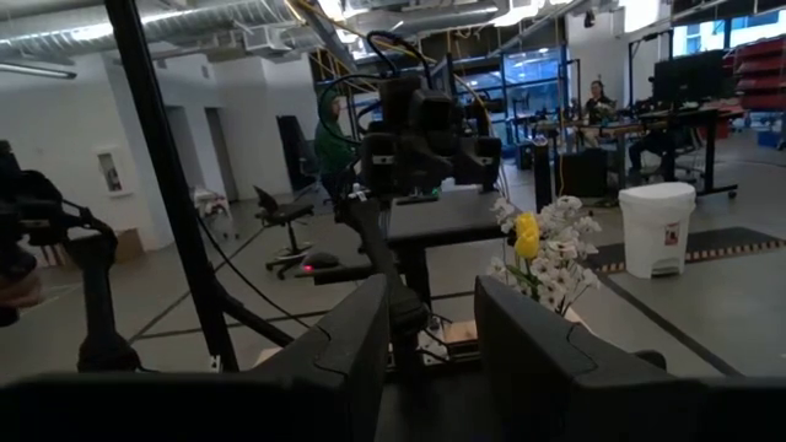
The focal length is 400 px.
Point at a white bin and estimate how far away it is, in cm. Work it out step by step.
Location: (658, 204)
Opposite edges: (656, 185), (664, 273)
Size in the image = √((664 − 656)² + (273 − 185)²) = 88 px
Actual size ≈ 61.9 cm
Depth = focal length × actual size ÷ size in the image = 400 × 61.9 ÷ 88 = 281.4 cm
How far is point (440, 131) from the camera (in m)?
0.484
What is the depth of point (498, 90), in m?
5.723
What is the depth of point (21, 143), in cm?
474.7
